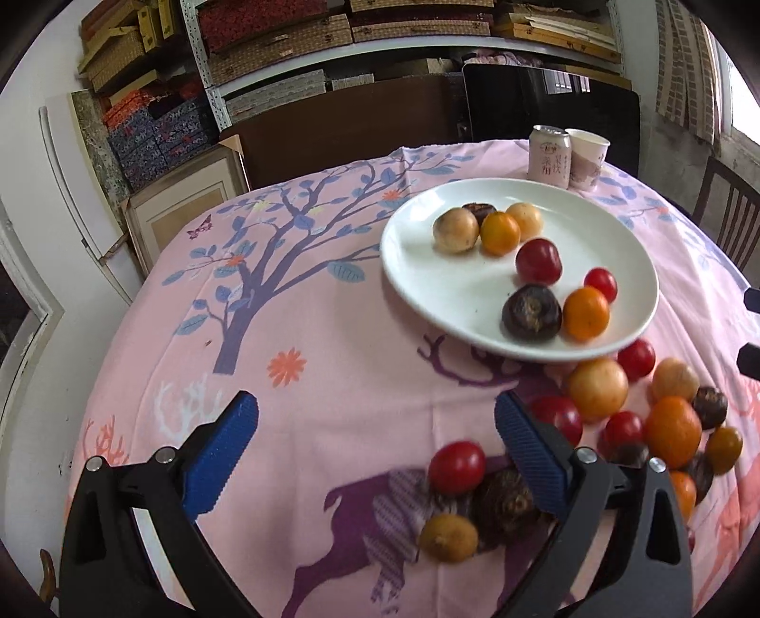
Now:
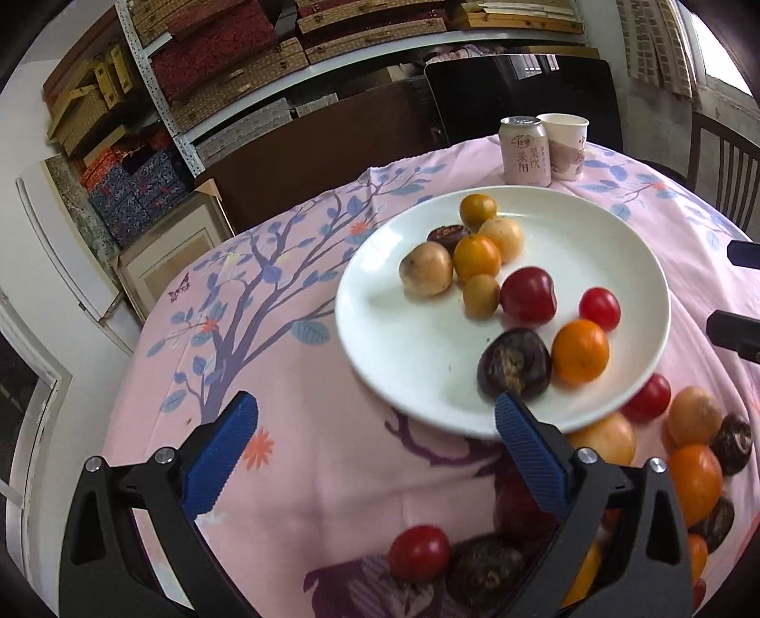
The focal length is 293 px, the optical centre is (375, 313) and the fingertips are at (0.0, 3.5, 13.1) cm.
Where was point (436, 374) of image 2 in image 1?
[464, 312]
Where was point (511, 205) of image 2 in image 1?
[533, 197]
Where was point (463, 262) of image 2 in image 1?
[489, 232]
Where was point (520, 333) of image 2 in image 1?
[539, 287]
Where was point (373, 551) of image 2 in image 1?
[401, 464]
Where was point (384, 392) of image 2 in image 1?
[424, 316]
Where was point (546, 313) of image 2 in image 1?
[553, 274]
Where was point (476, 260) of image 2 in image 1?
[499, 232]
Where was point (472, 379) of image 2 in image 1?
[496, 320]
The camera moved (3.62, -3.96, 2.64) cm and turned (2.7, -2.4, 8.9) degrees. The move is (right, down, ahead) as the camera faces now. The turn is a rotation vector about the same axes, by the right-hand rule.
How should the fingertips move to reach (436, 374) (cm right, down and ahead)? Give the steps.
In image 1: (464, 312)
Lens distortion: small
With the camera's turn undone = (464, 312) rotated by (-2.7, 2.4, -8.9) degrees = (477, 311)
Parallax in y = 311 − 374 = -63 px
Pixels from centre = 311 − 313 = -2 px
Depth = (focal length × move down − pixels from centre × move ahead) / parallax = (293 × (-3.96) − (-2) × 2.64) / (-63) = (-1160.28 − (-5.28)) / (-63) = -1155 / (-63) = 18.3 cm
Right of the camera = (x − centre x) × depth / focal length = (436 − 375) × 18.3 / 293 = 3.8 cm
Down from the camera = (y − centre y) × depth / focal length = (374 − 313) × 18.3 / 293 = 3.8 cm
Offset = (right, down, depth) − fingertips = (3.8, 3.8, 18.3) − (0.0, 3.5, 13.1) = (3.8, 0.3, 5.2) cm
Is that point where the fingertips would close? no
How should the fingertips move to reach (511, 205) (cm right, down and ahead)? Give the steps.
In image 1: (533, 197)
Lens distortion: too large to triangulate
Depth by eye ≈ 26.5 cm
Right of the camera ≈ 14.1 cm
Down from the camera ≈ -11.2 cm
Offset = (right, down, depth) − fingertips = (14.1, -11.2, 26.5) − (0.0, 3.5, 13.1) = (14.1, -14.7, 13.4) cm
Is that point where the fingertips would close? no
